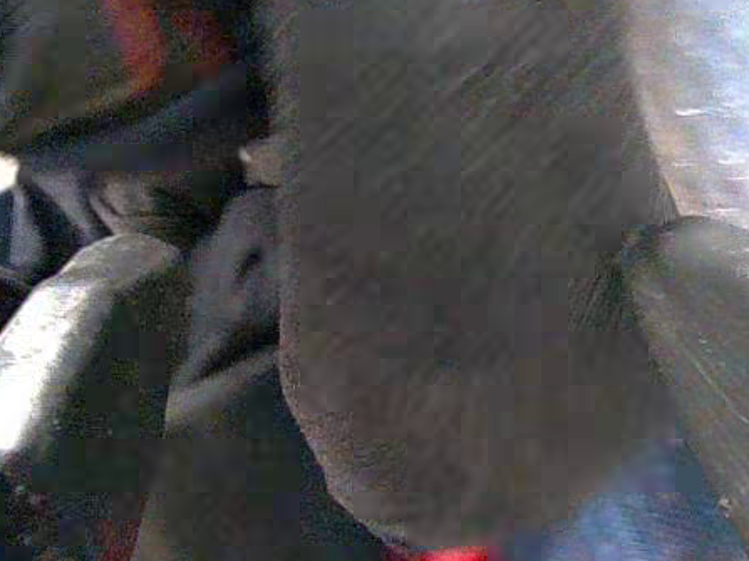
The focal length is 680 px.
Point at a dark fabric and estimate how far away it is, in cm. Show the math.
Position in the image: (471, 380)
Edge pixels: (281, 230), (669, 204)
Size in the image = √((669 - 281)² + (230 - 204)²) = 389 px
True size ≈ 5.6 cm
Depth = focal length × true size / size in the image = 680 × 5.6 / 389 = 9.8 cm
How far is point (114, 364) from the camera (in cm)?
7.1
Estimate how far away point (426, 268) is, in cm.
10.0
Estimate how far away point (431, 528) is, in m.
0.12
